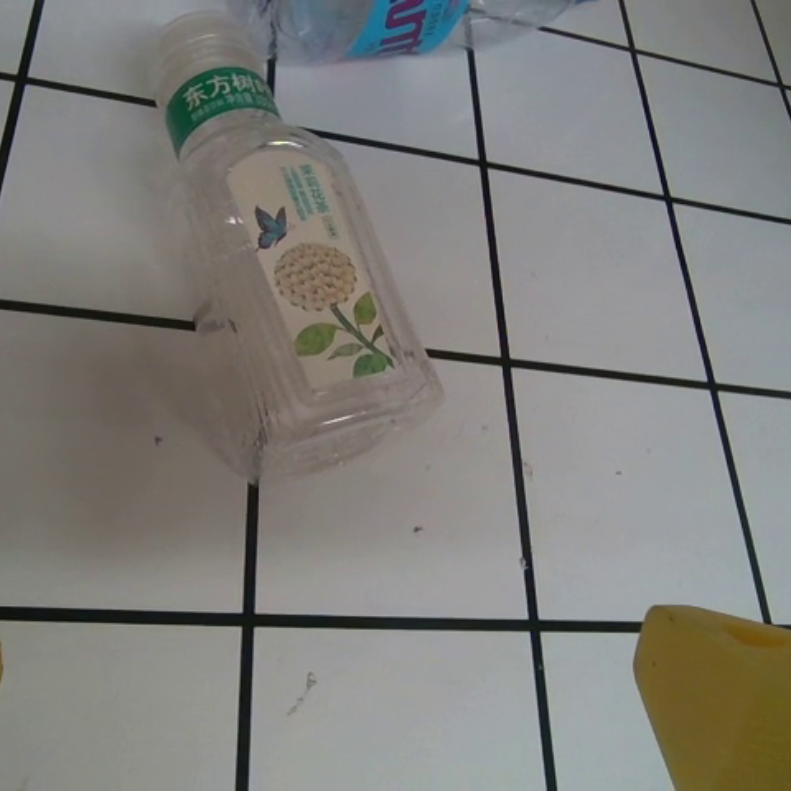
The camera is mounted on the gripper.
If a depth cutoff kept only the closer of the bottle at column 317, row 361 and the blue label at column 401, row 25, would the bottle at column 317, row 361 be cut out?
no

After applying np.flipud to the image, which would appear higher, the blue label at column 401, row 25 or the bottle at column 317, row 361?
the bottle

